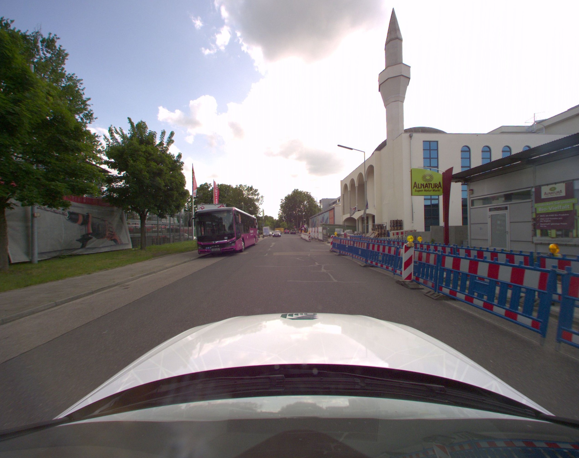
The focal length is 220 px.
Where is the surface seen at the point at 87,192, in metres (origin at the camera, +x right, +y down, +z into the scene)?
(-8.08, -1.43, 9.13)

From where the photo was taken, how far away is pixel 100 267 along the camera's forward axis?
986 cm

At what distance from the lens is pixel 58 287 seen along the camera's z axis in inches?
266

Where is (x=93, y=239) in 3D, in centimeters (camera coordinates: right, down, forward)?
(-1295, 70, 1508)

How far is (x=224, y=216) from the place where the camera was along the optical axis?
48.0 feet

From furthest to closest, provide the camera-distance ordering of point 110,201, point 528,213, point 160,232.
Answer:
1. point 160,232
2. point 110,201
3. point 528,213

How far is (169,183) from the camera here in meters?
15.5

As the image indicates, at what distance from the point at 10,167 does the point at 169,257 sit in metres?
7.47

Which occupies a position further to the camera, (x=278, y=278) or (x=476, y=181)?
(x=476, y=181)

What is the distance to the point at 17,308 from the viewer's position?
4963 mm

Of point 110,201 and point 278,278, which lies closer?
point 278,278

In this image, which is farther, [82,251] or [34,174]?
[82,251]

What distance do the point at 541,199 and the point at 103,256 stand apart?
23638 mm

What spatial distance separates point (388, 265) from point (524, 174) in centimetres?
1001

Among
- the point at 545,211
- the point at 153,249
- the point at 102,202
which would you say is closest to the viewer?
the point at 545,211

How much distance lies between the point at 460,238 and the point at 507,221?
18.0 ft

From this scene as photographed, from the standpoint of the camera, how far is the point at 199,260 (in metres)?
12.8

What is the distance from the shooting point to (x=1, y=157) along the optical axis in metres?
7.11

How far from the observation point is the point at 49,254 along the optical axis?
12454mm

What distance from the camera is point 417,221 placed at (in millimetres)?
23629

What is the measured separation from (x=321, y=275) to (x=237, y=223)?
9819 mm

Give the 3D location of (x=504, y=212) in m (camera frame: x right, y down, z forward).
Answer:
(12.14, -0.94, 12.19)

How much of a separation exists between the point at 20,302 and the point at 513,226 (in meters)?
19.5
